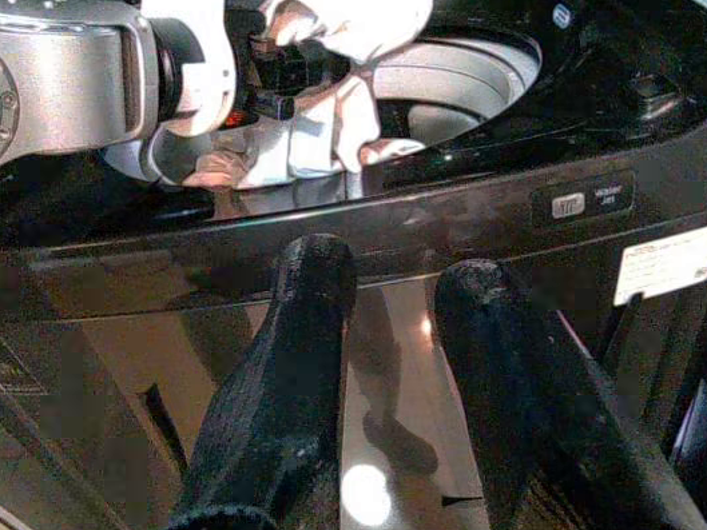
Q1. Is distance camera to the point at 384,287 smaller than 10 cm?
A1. No

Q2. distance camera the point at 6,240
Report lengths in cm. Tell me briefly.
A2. About 32.2 cm from the camera.

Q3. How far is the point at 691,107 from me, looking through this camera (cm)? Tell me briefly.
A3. Maybe 29.3 cm.

